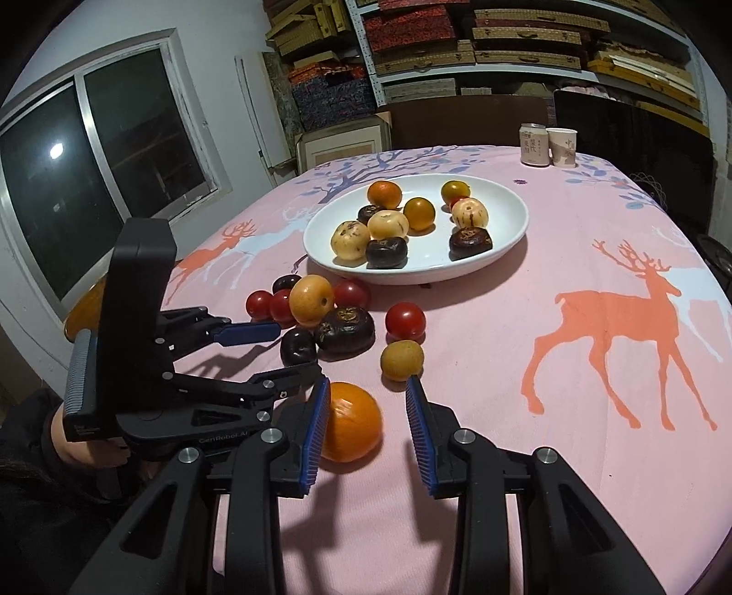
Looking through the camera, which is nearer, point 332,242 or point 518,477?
point 518,477

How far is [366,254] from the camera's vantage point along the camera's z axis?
0.27m

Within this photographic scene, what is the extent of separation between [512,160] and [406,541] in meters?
0.68

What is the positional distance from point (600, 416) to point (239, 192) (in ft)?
5.69

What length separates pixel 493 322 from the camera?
0.20 metres

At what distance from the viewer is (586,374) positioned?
0.14 m

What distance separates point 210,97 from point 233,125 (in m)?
0.24

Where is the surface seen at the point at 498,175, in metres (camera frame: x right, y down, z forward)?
(0.244, -0.258, 0.444)

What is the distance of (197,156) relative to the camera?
1185 mm

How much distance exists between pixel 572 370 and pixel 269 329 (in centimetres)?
23.5

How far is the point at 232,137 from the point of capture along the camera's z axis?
4.068 ft

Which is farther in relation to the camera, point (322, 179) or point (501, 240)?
point (322, 179)

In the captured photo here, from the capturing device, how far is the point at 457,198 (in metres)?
0.31

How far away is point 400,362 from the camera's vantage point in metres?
0.17

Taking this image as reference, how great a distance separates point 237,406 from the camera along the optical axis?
0.14 metres

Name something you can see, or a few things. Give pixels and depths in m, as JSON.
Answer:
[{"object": "small dark fruit", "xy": [298, 347], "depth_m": 0.197}, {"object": "orange", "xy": [352, 421], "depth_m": 0.131}, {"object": "small brownish fruit", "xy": [401, 360], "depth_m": 0.172}, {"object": "white plate", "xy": [427, 256], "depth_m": 0.274}]

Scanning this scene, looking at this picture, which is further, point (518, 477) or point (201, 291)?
point (201, 291)

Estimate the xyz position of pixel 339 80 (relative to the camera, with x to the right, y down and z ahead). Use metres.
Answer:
(-0.189, -1.501, 1.361)
